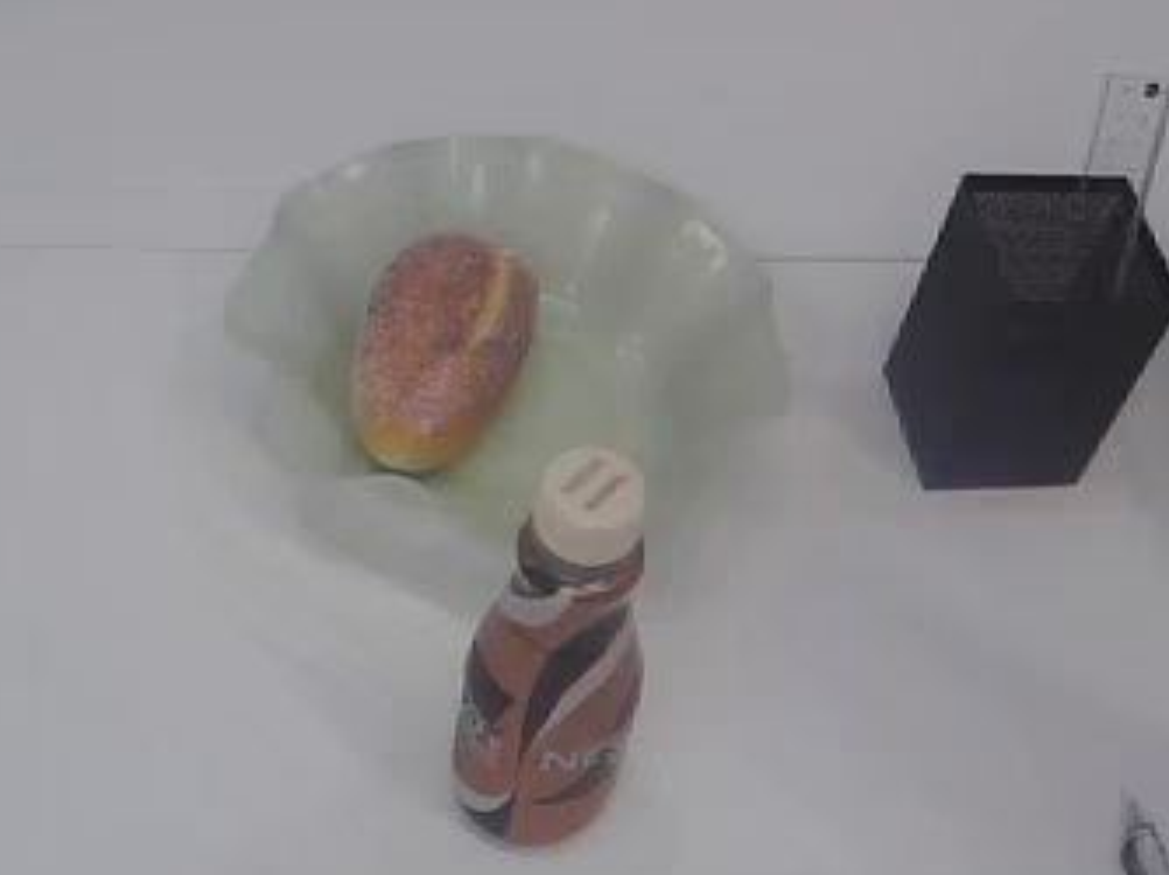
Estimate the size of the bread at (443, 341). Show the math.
Physical size: about 9.8 cm
Edges: (400, 471), (477, 239)
Apparent size = sqrt((477 - 400)^2 + (471 - 239)^2) = 244 px
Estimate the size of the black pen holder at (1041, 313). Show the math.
Physical size: about 13.0 cm
Edges: (968, 485), (1097, 179)
Apparent size = sqrt((1097 - 968)^2 + (485 - 179)^2) = 332 px
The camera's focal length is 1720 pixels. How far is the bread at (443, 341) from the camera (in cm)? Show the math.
Depth = focal length * physical size / apparent size = 1720 * 9.8 / 244 = 69.1 cm
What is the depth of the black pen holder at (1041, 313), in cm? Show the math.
Depth = focal length * physical size / apparent size = 1720 * 13.0 / 332 = 67.3 cm
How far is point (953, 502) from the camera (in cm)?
71.9
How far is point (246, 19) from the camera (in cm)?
83.0
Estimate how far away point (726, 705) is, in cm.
64.4
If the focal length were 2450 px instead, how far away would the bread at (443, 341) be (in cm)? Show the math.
Depth = focal length * physical size / apparent size = 2450 * 9.8 / 244 = 98.4 cm
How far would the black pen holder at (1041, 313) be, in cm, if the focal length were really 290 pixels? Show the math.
Depth = focal length * physical size / apparent size = 290 * 13.0 / 332 = 11.4 cm
